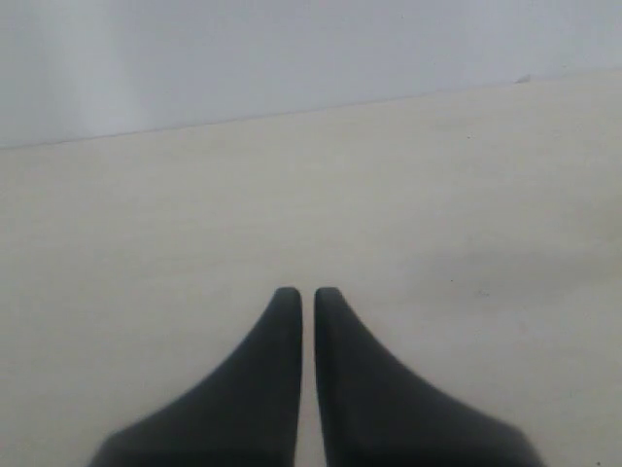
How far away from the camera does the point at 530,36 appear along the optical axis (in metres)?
0.607

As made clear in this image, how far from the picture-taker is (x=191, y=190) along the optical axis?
1.640ft

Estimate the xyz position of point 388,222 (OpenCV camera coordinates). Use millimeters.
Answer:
(72, 9, 433)

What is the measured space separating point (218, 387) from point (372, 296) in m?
0.298

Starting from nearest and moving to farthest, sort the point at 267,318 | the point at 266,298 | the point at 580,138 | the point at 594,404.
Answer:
the point at 267,318, the point at 594,404, the point at 266,298, the point at 580,138

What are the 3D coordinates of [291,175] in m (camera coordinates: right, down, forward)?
(-0.019, -0.039, 0.509)

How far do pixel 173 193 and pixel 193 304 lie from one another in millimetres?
167

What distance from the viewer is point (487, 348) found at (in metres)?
0.316

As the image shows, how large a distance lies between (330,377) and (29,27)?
0.594 m

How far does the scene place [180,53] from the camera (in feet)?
1.860

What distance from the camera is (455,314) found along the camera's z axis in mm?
341

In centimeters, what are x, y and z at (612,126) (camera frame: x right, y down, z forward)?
(34.4, -9.6, 54.7)

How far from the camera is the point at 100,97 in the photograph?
0.588 meters

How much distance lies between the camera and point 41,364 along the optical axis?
0.332 meters

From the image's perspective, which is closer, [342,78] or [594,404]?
[594,404]

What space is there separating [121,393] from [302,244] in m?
0.179

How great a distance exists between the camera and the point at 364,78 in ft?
2.018

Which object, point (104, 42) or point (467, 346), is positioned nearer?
point (467, 346)

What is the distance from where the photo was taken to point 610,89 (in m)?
0.625

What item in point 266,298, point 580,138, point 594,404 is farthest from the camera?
point 580,138

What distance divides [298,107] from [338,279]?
317 millimetres

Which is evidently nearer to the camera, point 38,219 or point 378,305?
point 378,305

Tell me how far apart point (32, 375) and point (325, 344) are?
0.313m
